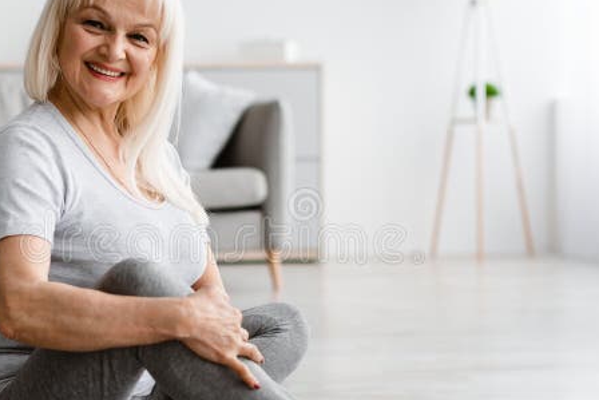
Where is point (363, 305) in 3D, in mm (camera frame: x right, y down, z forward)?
(222, 371, 4220)

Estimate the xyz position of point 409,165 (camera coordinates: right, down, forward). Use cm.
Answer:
(56, -18, 620)

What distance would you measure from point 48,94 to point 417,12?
14.7 feet

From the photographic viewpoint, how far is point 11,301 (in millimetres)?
1561

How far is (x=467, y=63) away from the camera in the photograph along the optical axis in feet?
20.2

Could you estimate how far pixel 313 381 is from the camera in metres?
2.87

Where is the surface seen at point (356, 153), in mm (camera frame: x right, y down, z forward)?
(290, -239, 6175)

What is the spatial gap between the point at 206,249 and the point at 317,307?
2278 millimetres

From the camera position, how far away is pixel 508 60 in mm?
6195

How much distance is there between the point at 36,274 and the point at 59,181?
0.54 ft

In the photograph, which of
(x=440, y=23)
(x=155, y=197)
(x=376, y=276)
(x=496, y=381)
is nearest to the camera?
(x=155, y=197)

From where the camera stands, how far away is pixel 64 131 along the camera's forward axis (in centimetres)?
175

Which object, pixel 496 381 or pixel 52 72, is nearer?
pixel 52 72

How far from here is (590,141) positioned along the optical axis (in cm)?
585

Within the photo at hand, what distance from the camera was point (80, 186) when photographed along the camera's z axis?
5.66 ft

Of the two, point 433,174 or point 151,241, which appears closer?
point 151,241

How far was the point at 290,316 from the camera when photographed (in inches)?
76.9

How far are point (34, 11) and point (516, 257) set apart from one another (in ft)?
8.92

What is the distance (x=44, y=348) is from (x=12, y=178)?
0.24 m

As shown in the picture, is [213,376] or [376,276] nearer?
[213,376]

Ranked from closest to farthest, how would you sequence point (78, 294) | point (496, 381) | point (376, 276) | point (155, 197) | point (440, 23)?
1. point (78, 294)
2. point (155, 197)
3. point (496, 381)
4. point (376, 276)
5. point (440, 23)

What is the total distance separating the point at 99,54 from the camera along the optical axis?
1.76 m

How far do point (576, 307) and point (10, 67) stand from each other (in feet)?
9.69
